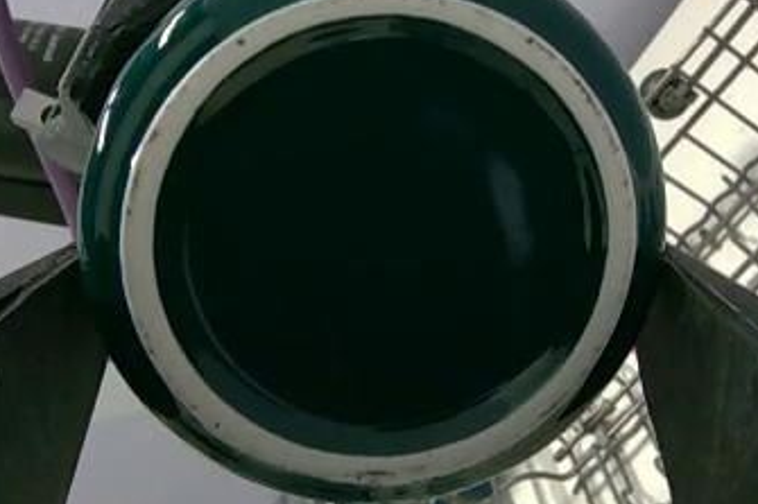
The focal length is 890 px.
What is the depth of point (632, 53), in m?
0.80
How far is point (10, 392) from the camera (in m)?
0.11
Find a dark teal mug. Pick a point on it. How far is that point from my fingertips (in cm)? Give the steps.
Where the fingertips would meet: at (370, 256), depth ≈ 14.9 cm
Dark teal mug: at (372, 218), depth ≈ 12.1 cm
Forward = object depth − fingertip depth = 12.1 − 14.9 = -2.8 cm
Right of the fingertips ≈ 0.1 cm
Down from the fingertips ≈ -0.9 cm
Straight-line distance = √(forward² + right² + down²) = √((-2.8)² + 0.1² + (-0.9)²) = 2.9 cm
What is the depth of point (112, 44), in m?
0.15
